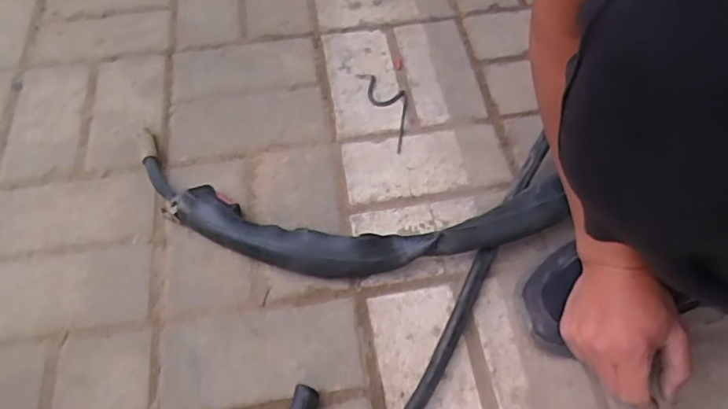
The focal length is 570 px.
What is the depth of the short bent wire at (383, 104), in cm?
71.2
